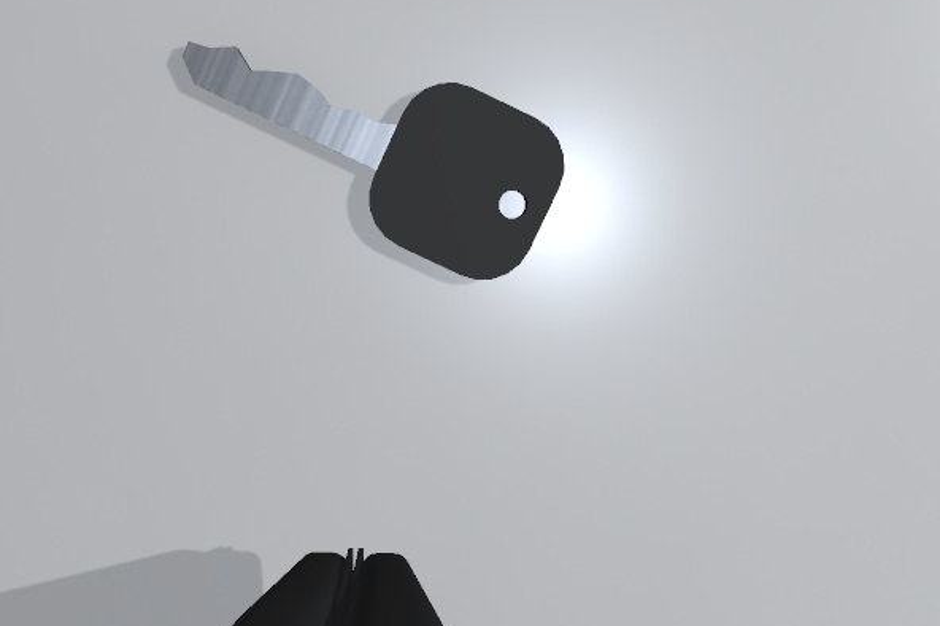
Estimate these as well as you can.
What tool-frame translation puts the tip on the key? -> right: 1 centimetre, up: 5 centimetres, forward: 2 centimetres
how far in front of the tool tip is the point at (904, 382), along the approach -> 2 centimetres
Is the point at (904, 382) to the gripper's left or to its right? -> right
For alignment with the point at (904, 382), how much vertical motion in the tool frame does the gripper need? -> up: 2 centimetres
